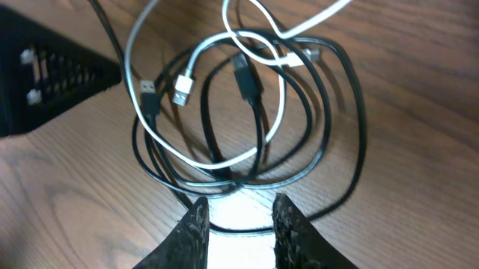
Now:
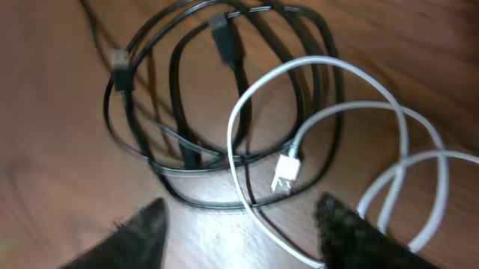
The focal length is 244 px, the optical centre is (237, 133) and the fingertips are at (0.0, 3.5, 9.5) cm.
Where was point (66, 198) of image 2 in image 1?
[101, 220]
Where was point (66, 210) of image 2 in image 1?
[101, 232]
